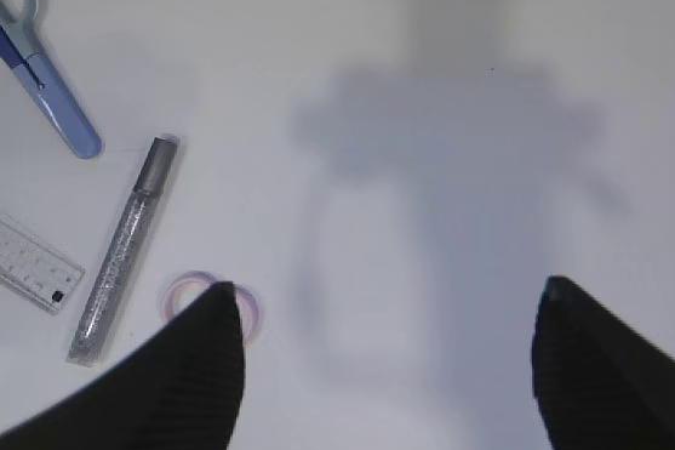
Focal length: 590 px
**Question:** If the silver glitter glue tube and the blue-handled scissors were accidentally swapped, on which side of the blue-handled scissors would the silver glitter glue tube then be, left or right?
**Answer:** left

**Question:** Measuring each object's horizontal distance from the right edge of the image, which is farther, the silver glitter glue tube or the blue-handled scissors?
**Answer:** the blue-handled scissors

